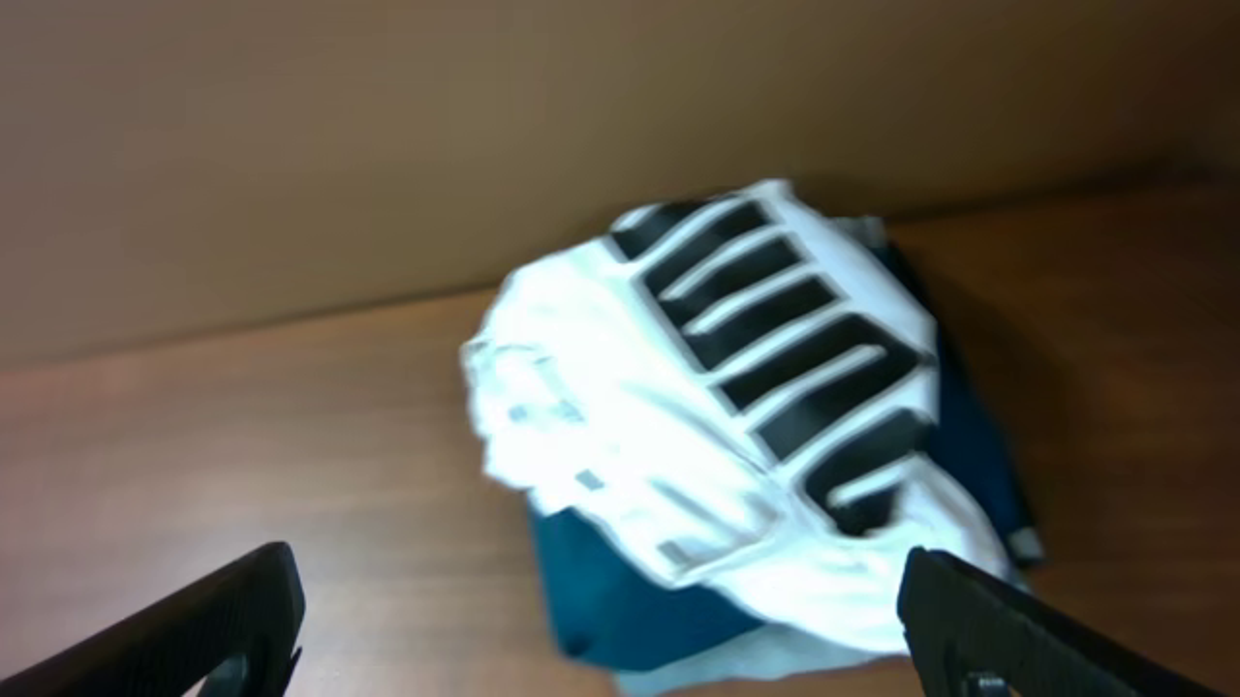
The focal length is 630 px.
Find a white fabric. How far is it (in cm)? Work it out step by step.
Position in the image: (609, 428)
Edges: (656, 245), (787, 624)
Span in pixels = √((787 - 656)² + (624 - 245)²) = 401 px
True span ≈ 20.4 cm
Distance = focal length · true span / span in pixels = 630 · 20.4 / 401 = 32.0 cm
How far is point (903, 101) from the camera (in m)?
0.375
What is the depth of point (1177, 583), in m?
0.352
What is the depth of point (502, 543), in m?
0.437
